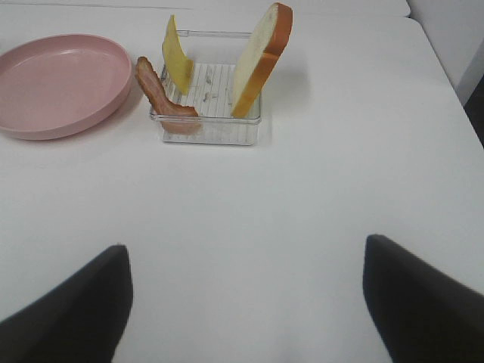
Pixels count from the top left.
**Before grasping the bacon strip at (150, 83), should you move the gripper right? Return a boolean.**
False

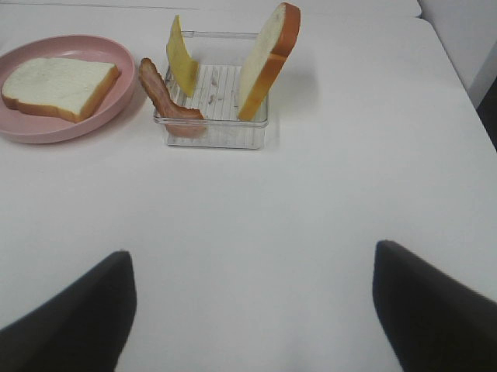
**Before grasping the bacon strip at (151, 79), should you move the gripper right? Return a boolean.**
False

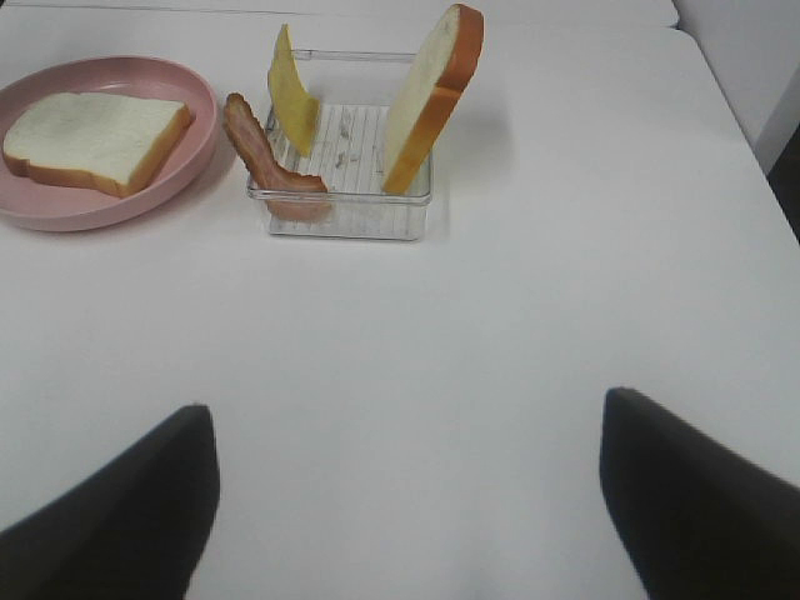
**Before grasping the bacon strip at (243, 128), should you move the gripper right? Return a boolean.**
False

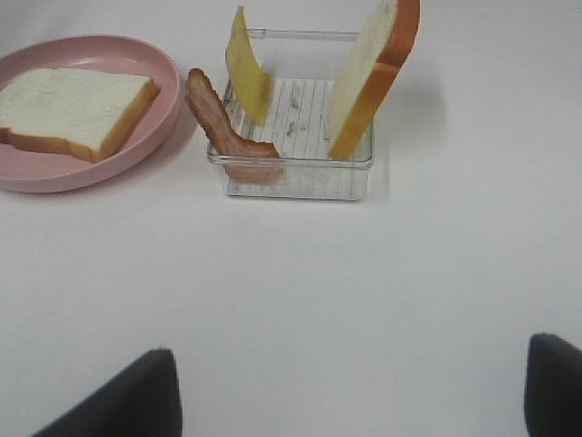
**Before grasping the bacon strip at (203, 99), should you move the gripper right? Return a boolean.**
False

